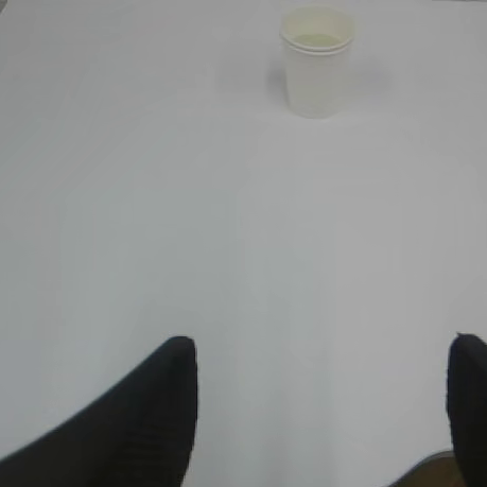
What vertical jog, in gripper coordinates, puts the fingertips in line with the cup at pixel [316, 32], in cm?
up: 8 cm
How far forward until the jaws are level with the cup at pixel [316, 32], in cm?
43 cm
